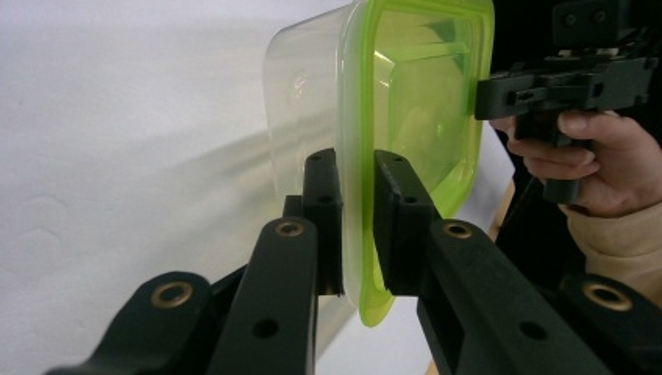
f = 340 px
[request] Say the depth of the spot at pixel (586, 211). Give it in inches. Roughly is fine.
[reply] 11 inches
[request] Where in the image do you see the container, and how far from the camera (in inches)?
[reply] (414, 94), 7 inches
